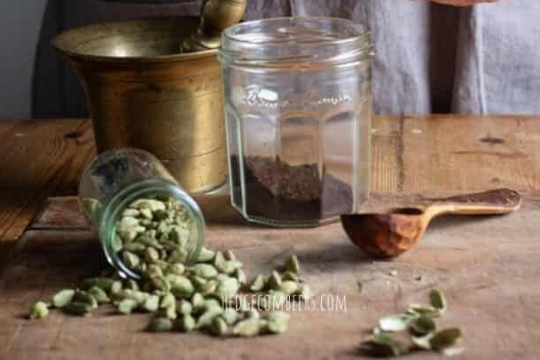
Along the camera's viewing axis, the pile of cardamom pods at (182, 284) is one hundred four centimetres out.
Going straight from the pile of cardamom pods at (182, 284) to the glass jar at (296, 118) covers thirteen centimetres.
The estimated depth of the wooden spoon from the camera is one hundred eight centimetres.
Looking through the camera, the surface at (291, 229) is about one hundred thirteen centimetres away.
The depth at the glass jar at (296, 118) is one hundred fourteen centimetres.
Judging by eye, the surface at (393, 78) is one hundred forty centimetres from the camera.
